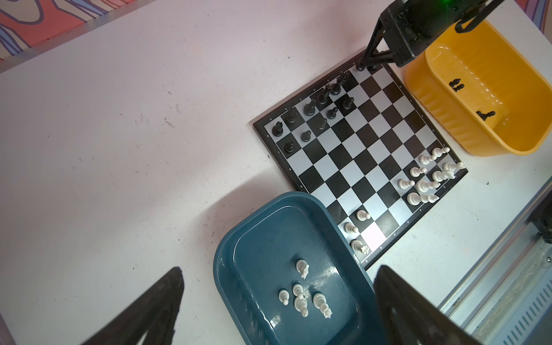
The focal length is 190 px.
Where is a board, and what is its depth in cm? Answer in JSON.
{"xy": [353, 161], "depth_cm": 33.0}
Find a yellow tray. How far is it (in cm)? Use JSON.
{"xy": [476, 56], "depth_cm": 38.5}
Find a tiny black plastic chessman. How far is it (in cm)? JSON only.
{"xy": [279, 127], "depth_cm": 30.7}
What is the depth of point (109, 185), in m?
0.299
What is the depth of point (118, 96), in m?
0.323
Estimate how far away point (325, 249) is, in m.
0.311
